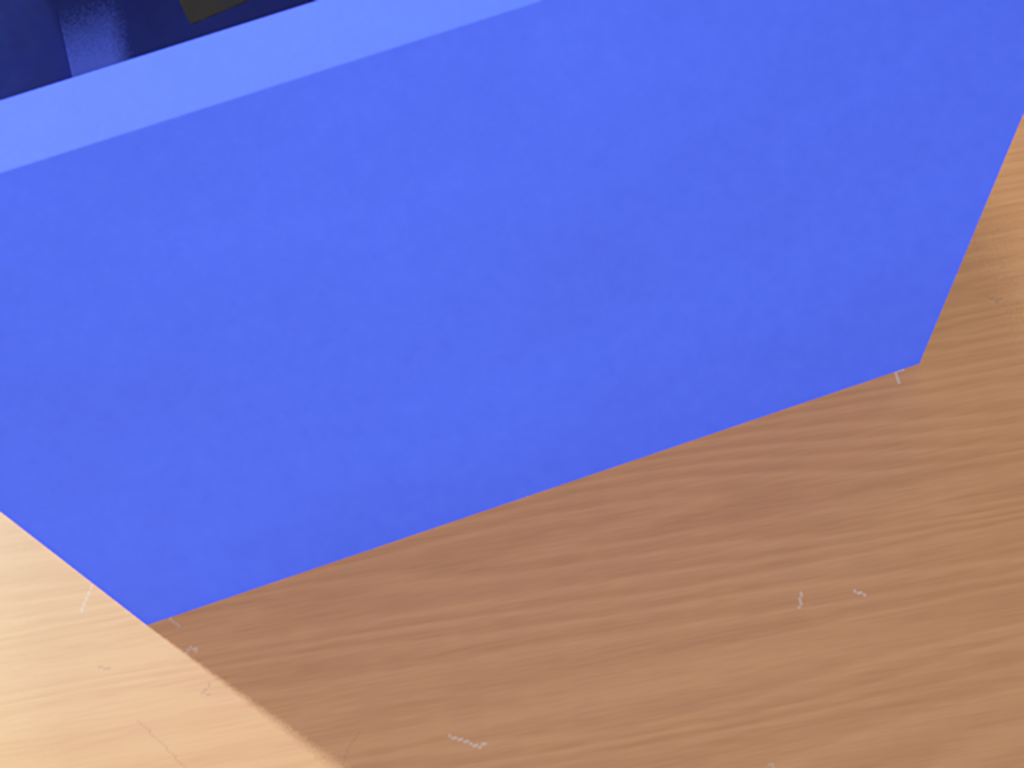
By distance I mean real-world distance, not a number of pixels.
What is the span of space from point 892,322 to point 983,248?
0.057 metres

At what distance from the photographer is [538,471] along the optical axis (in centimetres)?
31.5

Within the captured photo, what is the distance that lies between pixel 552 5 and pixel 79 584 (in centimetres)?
21.3

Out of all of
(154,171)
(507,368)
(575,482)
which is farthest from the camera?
(575,482)

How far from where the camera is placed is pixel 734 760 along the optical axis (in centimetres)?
29.5

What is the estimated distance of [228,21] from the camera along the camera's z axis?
0.396 metres

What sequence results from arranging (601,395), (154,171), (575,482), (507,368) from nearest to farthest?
(154,171), (507,368), (601,395), (575,482)

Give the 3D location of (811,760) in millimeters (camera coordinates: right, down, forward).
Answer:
(66, 83, 294)

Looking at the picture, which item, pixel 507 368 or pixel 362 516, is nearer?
pixel 507 368

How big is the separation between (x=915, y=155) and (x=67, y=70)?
25.6cm

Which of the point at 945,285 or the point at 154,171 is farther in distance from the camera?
the point at 945,285

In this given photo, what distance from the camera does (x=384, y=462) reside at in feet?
0.930

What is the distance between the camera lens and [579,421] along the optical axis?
0.297 meters

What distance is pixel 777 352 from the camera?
298mm

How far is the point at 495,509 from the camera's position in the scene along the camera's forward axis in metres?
0.326

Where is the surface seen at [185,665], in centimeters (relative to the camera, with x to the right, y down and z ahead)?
(-7.7, 6.7, 31.6)

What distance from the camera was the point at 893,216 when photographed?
0.259 metres

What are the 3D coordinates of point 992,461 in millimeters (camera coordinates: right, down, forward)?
(115, 19, 319)

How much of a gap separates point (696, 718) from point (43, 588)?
161mm

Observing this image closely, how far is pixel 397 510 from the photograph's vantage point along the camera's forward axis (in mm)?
308

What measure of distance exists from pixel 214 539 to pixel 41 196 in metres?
0.128

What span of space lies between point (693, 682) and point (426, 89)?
171 mm
